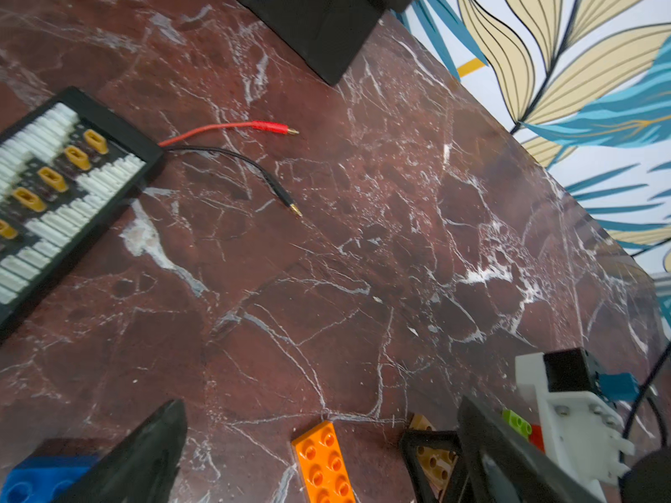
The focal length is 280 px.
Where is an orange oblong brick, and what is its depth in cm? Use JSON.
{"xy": [328, 475], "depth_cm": 20.0}
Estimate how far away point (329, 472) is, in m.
0.201
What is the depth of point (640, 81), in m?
0.412
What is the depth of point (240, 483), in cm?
18.3
